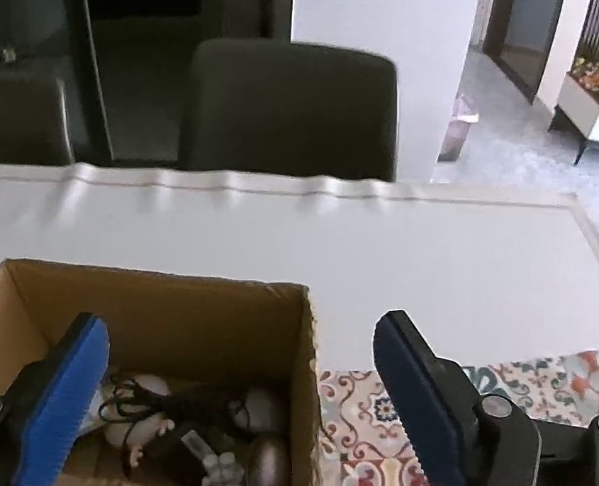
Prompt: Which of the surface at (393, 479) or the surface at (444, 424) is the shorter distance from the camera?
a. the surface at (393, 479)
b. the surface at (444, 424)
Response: b

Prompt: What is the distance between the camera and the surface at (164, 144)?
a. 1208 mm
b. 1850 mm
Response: b

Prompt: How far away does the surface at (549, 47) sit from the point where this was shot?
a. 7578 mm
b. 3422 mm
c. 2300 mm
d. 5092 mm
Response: c

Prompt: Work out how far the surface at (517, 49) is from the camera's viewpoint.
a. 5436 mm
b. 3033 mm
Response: b

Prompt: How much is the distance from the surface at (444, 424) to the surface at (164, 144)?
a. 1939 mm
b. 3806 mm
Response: a

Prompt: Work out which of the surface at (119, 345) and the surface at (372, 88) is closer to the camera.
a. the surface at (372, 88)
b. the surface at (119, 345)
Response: b

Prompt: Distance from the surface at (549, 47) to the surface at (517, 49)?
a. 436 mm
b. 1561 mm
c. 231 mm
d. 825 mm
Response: d

